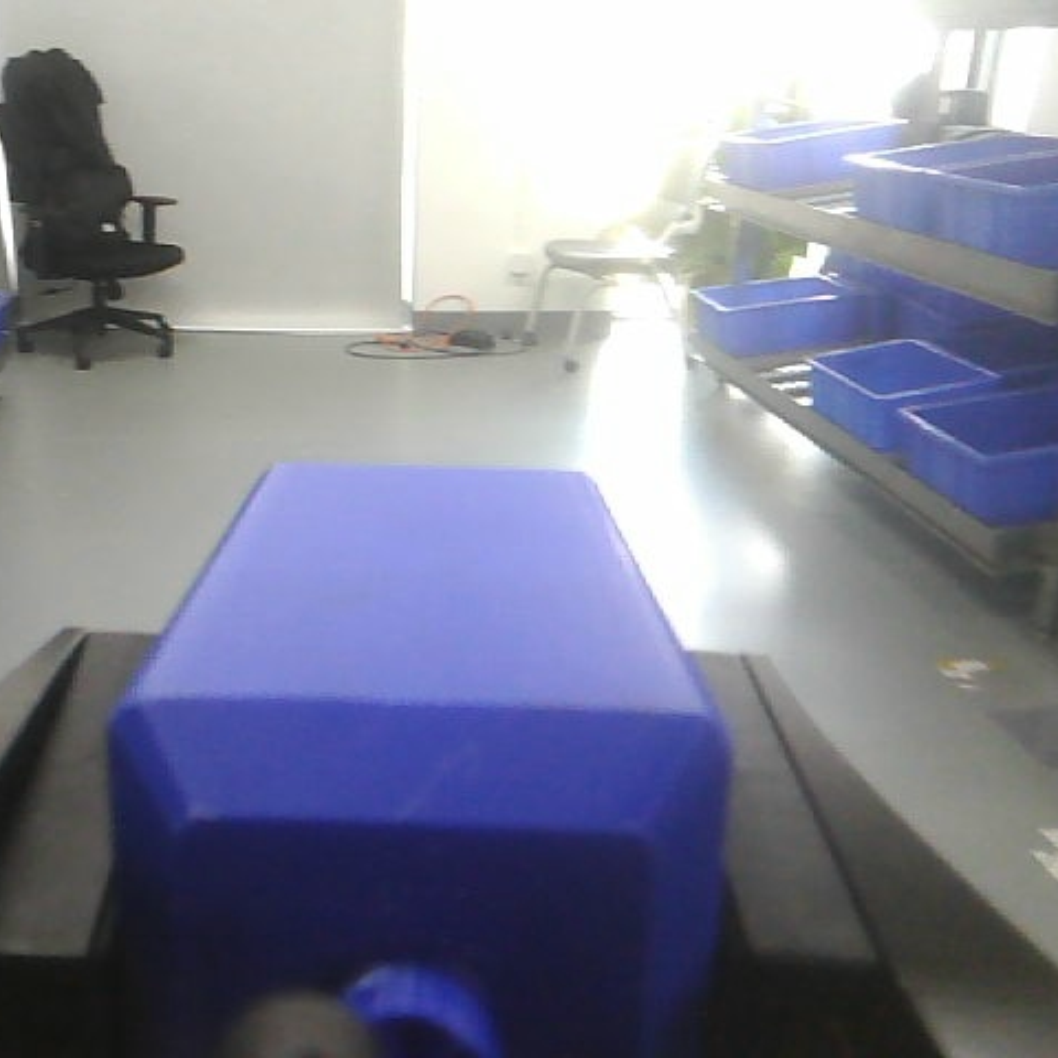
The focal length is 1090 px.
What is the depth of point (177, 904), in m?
0.071
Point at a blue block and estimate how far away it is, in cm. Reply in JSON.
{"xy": [419, 732], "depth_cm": 7.4}
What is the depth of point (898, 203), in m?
2.485
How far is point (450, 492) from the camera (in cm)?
11.8
